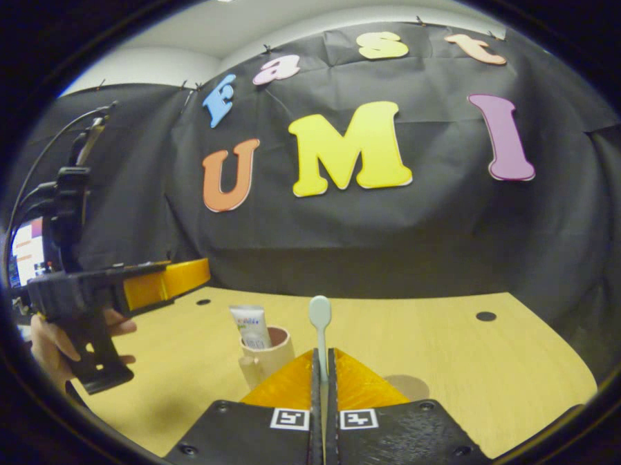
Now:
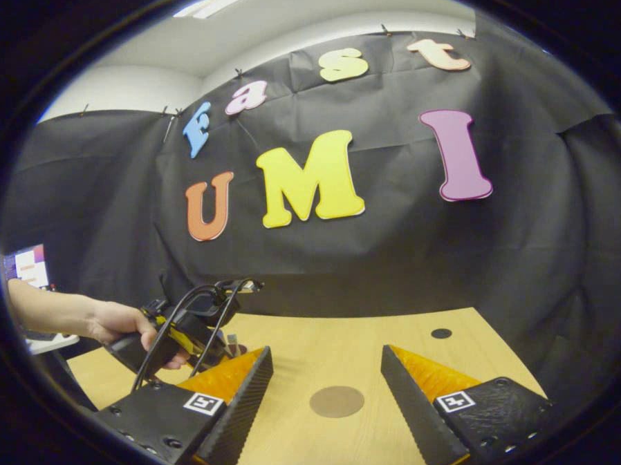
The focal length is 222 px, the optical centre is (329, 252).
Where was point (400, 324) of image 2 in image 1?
[440, 306]
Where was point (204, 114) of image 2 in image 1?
[228, 85]
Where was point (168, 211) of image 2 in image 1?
[181, 182]
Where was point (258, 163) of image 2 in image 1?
[291, 129]
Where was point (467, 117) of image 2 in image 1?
[510, 105]
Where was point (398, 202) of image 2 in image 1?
[447, 175]
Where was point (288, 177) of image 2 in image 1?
[326, 143]
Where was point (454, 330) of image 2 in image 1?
[498, 313]
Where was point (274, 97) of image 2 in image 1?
[308, 69]
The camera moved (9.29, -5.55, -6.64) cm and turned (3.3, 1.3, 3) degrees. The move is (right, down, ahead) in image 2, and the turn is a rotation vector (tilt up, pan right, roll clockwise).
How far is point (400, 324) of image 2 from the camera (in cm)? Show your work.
Same point in image 1: (440, 306)
Lens distortion: too large to triangulate
Depth by eye ≈ 58.5 cm
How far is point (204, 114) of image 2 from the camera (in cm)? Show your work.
Same point in image 1: (228, 85)
Lens distortion: too large to triangulate
Depth by eye ≈ 83.8 cm
